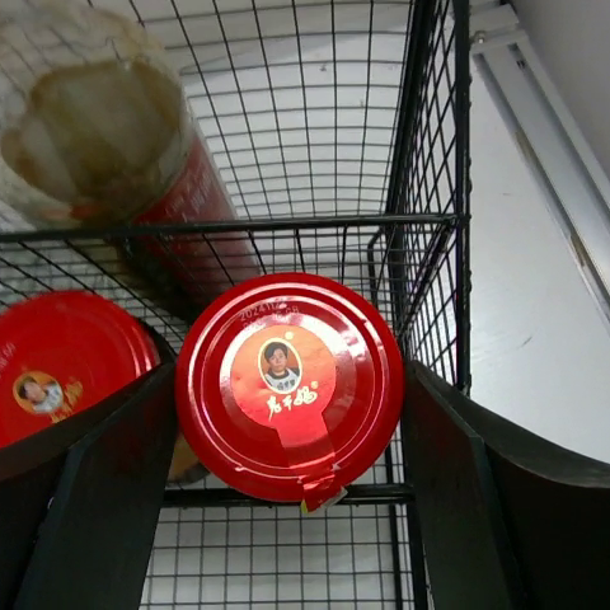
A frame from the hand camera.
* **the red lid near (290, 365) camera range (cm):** 13
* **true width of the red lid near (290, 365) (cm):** 6
